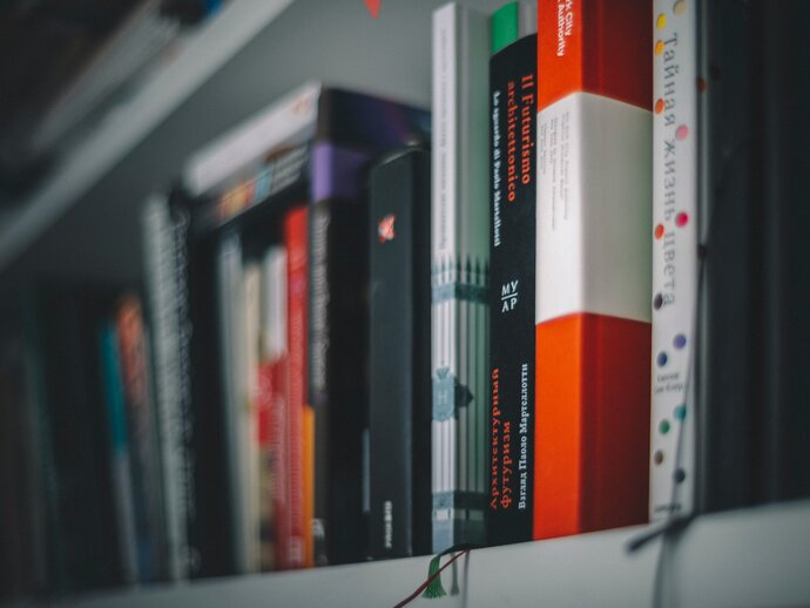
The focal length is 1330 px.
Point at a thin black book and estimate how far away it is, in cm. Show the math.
Position in the image: (512, 291)
Opposite edges: (512, 541), (515, 41)
Span in pixels = sqrt((515 - 512)^2 + (541 - 41)^2) = 500 px
Physical span: about 23.8 cm
Depth = focal length * physical span / span in pixels = 1330 * 23.8 / 500 = 63.3 cm
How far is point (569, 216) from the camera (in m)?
0.60
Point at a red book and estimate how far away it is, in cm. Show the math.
Position in the image: (296, 390)
Opposite edges: (292, 566), (299, 207)
Span in pixels = sqrt((299 - 292)^2 + (566 - 207)^2) = 359 px
Physical span: about 21.8 cm
Depth = focal length * physical span / span in pixels = 1330 * 21.8 / 359 = 80.8 cm
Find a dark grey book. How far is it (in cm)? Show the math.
Position in the image: (399, 355)
Opposite edges: (399, 555), (403, 150)
Span in pixels = sqrt((403 - 399)^2 + (555 - 150)^2) = 405 px
Physical span: about 20.8 cm
Depth = focal length * physical span / span in pixels = 1330 * 20.8 / 405 = 68.3 cm
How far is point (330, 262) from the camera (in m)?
0.75
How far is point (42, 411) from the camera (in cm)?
106.8
